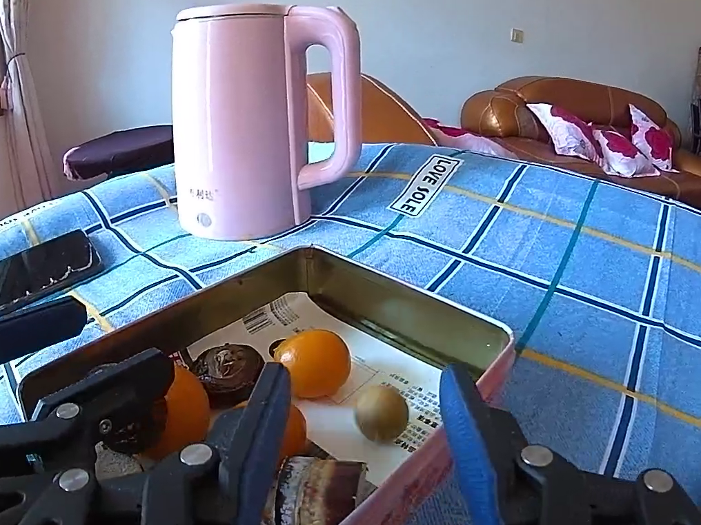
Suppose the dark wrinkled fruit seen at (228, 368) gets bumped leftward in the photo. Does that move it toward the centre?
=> no
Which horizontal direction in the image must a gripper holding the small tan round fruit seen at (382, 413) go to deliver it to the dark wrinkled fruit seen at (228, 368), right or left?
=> left
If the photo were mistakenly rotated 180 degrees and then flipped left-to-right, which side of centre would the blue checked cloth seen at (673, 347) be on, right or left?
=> right
